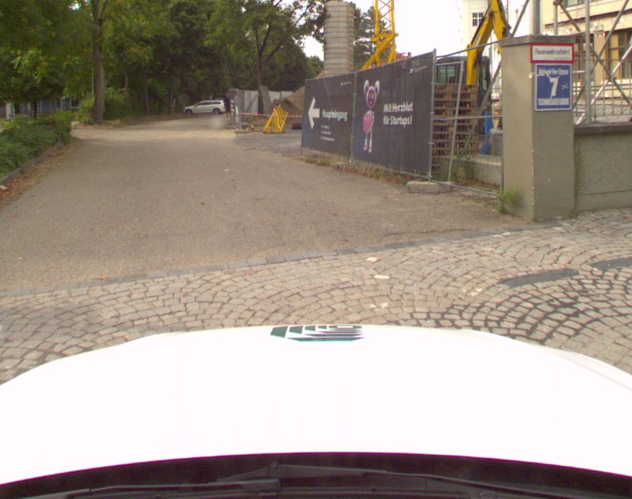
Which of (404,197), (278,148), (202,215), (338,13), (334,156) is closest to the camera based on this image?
(202,215)

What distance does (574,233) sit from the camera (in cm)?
592

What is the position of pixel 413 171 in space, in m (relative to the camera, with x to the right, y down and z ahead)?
(1.50, -1.21, 8.62)

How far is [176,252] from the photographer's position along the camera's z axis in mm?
5579

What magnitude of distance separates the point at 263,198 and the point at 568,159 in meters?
4.18

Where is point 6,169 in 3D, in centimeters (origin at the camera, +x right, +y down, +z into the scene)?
(-550, -139, 978)

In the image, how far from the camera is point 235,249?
5.56 m

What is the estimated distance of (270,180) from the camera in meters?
10.2

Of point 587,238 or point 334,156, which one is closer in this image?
point 587,238

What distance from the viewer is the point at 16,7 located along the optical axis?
11799 mm

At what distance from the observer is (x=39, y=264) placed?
527 centimetres

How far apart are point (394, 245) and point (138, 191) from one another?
16.8 ft

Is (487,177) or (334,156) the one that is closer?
(487,177)

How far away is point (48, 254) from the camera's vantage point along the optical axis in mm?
5543

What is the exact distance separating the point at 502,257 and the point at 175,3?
3916cm

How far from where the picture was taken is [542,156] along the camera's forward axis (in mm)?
5974

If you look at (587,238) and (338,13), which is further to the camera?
(338,13)

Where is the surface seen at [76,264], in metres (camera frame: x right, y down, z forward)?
(-2.19, 0.11, 5.23)

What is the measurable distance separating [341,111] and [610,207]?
647 cm

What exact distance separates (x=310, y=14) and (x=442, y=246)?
27.5m

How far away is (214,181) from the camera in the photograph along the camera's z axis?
33.4 feet

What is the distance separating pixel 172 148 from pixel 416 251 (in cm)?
1381

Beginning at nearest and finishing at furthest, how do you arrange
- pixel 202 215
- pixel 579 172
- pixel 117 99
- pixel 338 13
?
pixel 579 172
pixel 202 215
pixel 338 13
pixel 117 99
